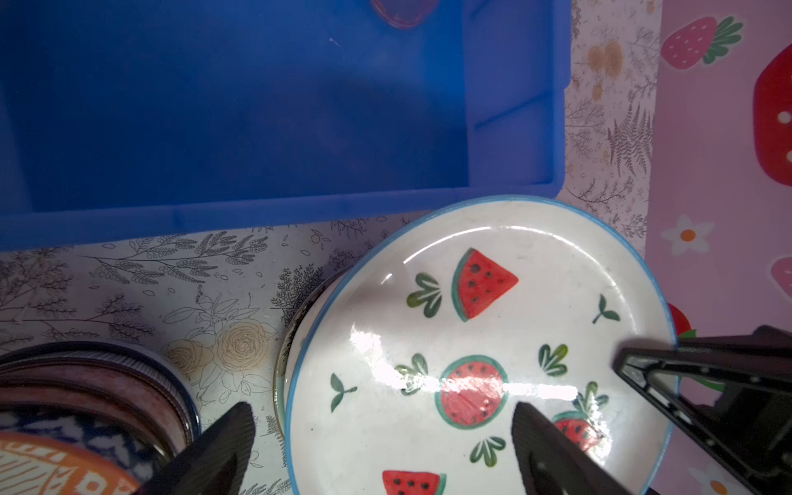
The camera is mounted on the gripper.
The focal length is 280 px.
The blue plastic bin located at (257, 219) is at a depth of 13.2 cm.
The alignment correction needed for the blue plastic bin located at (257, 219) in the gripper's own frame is 5.9 cm to the left and 4.5 cm up.
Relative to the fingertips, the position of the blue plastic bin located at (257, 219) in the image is higher.
